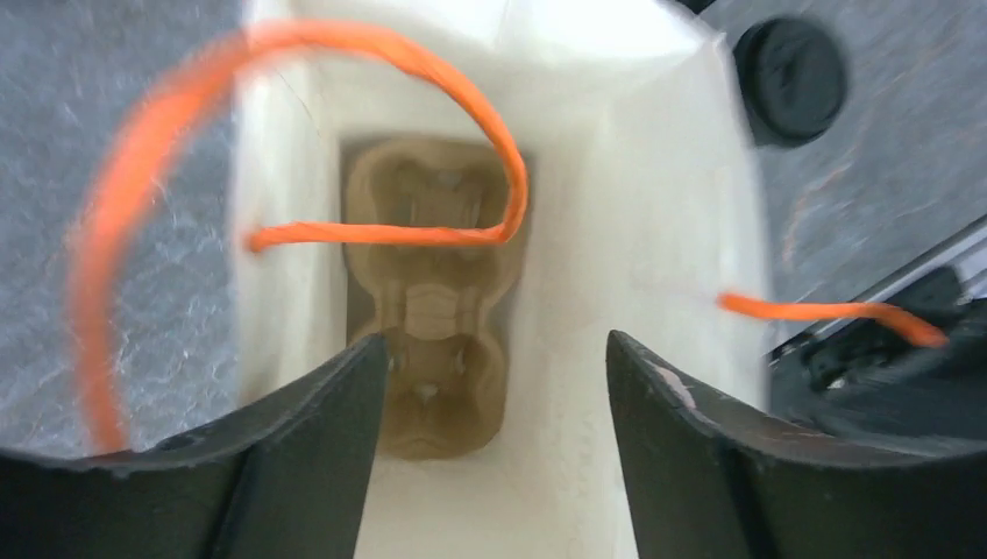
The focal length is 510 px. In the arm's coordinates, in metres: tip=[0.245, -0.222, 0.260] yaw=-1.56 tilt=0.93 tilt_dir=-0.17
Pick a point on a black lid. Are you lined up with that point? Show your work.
Black lid: pixel (786, 52)
Going straight down, the gripper lands at: (430, 318)
Gap right in the picture ≈ 0.231 m
Gap up in the picture ≈ 0.174 m
Picture right, in the arm's axes = (cos(yaw), sin(yaw)) = (cos(-1.56), sin(-1.56)) = (0.011, -1.000)
Picture up, in the arm's axes = (-sin(yaw), cos(yaw)) = (1.000, 0.011)
Move = gap right · picture right + gap up · picture up = 0.231 · (0.011, -1.000) + 0.174 · (1.000, 0.011) = (0.177, -0.229) m
Target = tip + move = (0.245, -0.222) + (0.177, -0.229) = (0.422, -0.451) m
Length of the move = √(0.177² + (-0.229)²) = 0.289 m
Lined up (within 0.02 m)? 0.289 ≥ 0.02, so no
